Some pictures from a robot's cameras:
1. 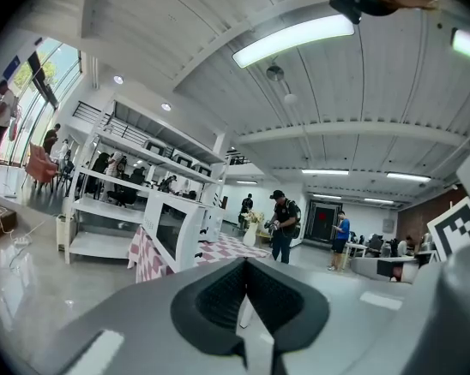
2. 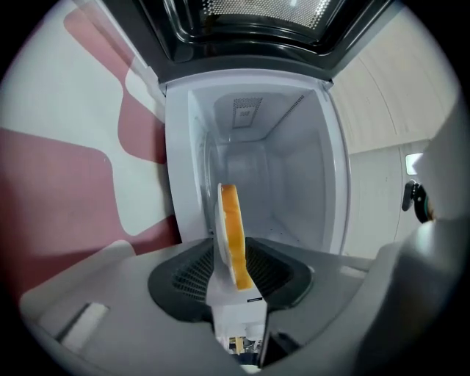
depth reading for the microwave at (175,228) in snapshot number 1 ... 1.4 ft
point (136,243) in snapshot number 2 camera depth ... 0.2 ft
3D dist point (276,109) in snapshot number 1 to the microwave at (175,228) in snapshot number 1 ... 8.1 ft
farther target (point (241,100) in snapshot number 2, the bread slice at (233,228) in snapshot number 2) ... point (241,100) in snapshot number 2
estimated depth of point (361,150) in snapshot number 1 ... 6.8 ft
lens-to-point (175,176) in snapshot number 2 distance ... 0.4 ft
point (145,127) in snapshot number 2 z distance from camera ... 0.3 ft
